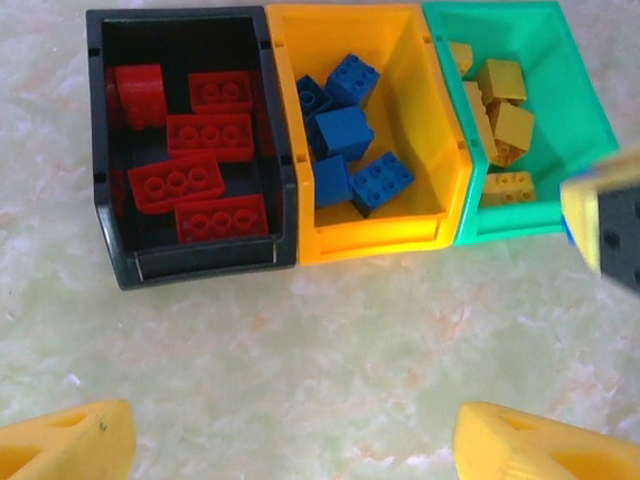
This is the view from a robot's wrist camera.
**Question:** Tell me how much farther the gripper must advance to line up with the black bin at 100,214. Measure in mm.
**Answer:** It's 165 millimetres.

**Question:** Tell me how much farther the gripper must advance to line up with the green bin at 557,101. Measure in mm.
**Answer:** It's 307 millimetres.

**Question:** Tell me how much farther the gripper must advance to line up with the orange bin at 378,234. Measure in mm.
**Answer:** It's 214 millimetres.

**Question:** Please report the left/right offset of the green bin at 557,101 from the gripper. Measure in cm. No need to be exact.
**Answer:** 21 centimetres right or so.

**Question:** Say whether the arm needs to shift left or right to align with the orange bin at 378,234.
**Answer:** Right, as far as I can tell.

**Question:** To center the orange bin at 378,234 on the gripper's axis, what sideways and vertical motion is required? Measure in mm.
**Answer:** Go 59 millimetres right and 66 millimetres down.

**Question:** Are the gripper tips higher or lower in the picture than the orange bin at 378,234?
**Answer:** In the picture, the gripper tips appear lower than the orange bin at 378,234.

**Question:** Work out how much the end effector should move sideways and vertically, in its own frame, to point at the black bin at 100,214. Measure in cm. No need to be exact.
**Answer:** Go 11 centimetres left and 3 centimetres down.

